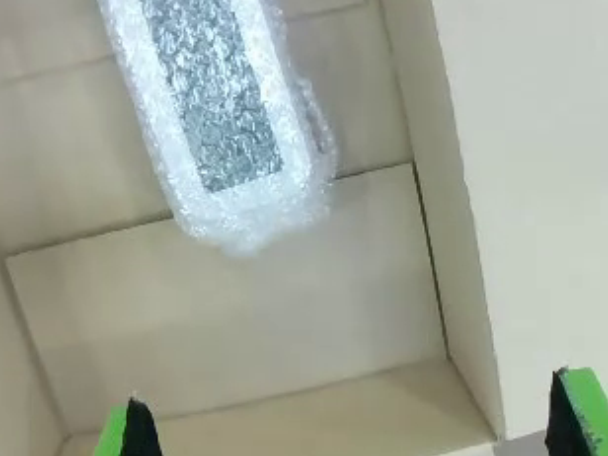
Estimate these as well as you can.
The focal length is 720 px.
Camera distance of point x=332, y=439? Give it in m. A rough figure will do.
0.37 m

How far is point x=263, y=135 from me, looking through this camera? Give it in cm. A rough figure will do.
34 cm

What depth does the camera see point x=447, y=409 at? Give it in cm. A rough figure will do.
37 cm

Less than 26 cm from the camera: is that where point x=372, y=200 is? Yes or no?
no

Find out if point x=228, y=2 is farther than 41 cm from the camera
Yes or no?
no

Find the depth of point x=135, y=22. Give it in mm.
319 mm

